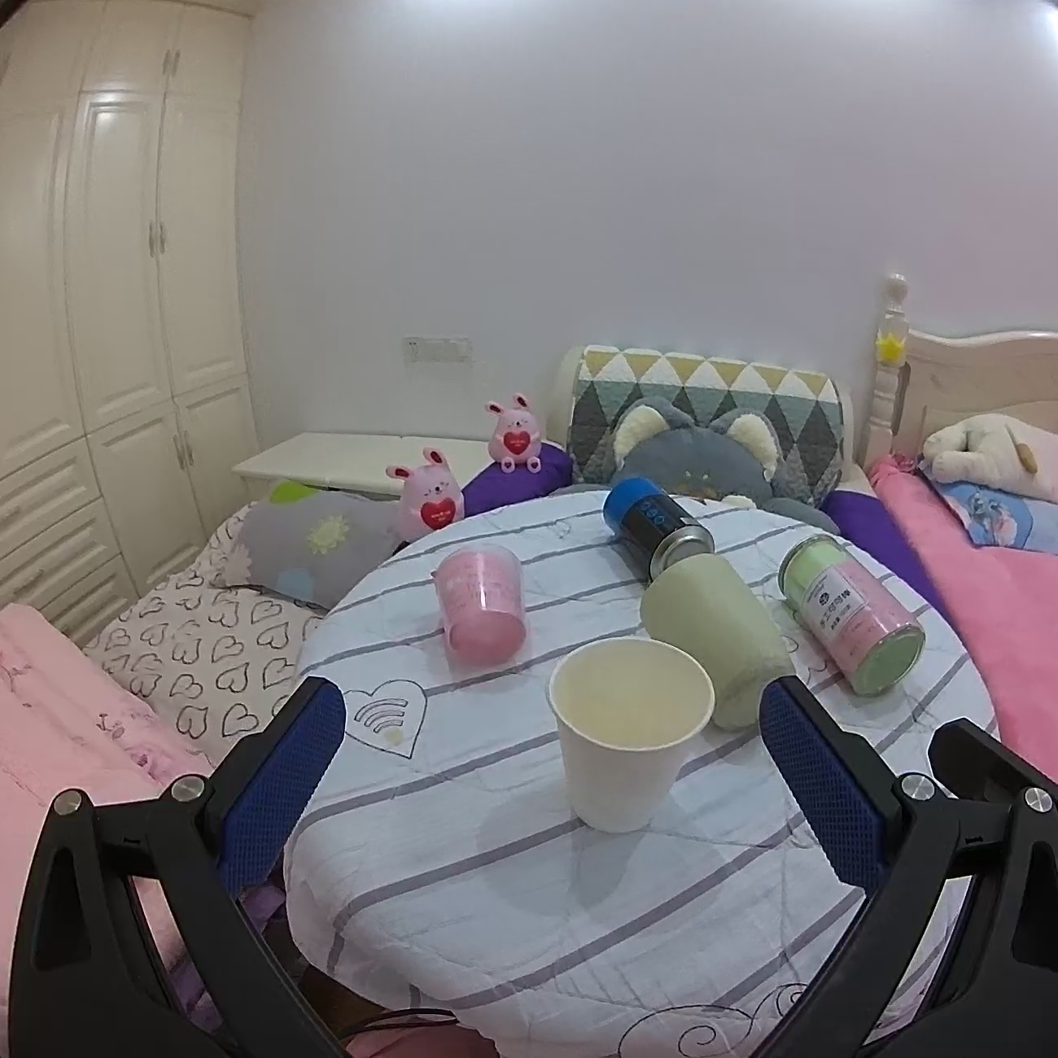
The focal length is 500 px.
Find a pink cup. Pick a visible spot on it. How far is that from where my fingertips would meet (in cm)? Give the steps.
Where the fingertips would meet: pixel (548, 666), depth ≈ 13.1 cm
Pink cup: pixel (480, 582), depth ≈ 34.1 cm
Ahead = object depth - fingertip depth = 34.1 - 13.1 = 21.0 cm
Right of the fingertips ≈ -4.7 cm
Down from the fingertips ≈ -0.3 cm
Straight-line distance = √(ahead² + right² + down²) = √(21.0² + (-4.7)² + (-0.3)²) = 21.5 cm
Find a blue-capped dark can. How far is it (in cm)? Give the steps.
Position in the image: (662, 534)
Opposite edges: (629, 544), (680, 506)
Size in pixels = √((680 - 629)² + (544 - 506)²) = 64 px
Physical size ≈ 5.7 cm
Distance = focal length × physical size / size in pixels = 500 × 5.7 / 64 = 44.5 cm
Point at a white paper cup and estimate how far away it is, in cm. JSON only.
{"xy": [630, 703], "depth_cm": 24.8}
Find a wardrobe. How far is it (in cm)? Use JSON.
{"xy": [128, 398], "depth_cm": 121.6}
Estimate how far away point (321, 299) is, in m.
1.47
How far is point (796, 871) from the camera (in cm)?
19.0
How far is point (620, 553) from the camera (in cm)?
47.9
